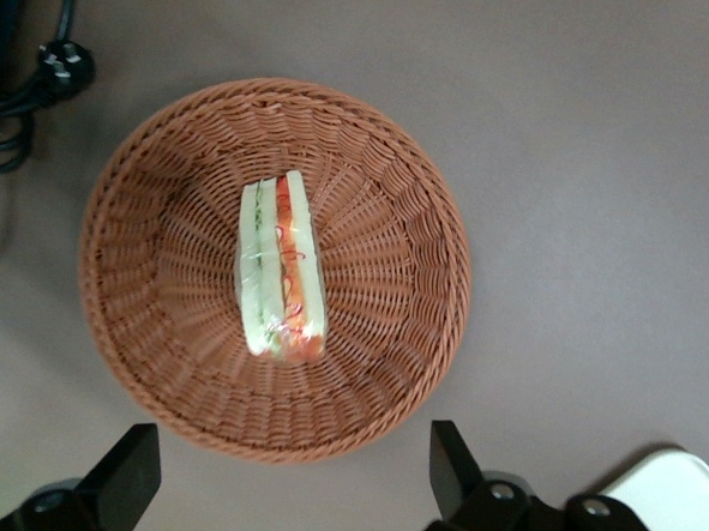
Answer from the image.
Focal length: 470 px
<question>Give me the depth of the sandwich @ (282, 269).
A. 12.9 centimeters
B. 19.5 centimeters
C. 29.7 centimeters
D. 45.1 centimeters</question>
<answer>C. 29.7 centimeters</answer>
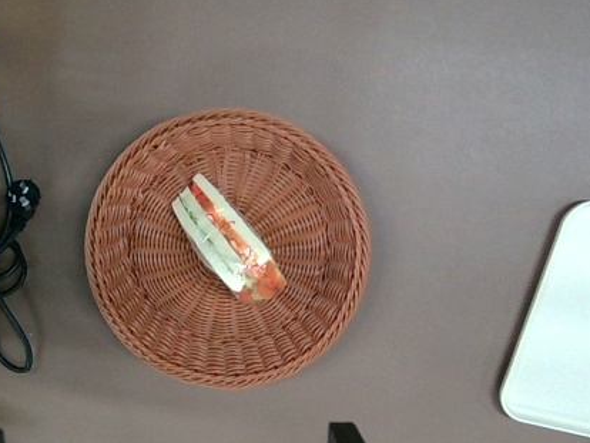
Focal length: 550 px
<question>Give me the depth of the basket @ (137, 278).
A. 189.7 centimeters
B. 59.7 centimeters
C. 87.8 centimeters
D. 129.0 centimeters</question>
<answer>B. 59.7 centimeters</answer>
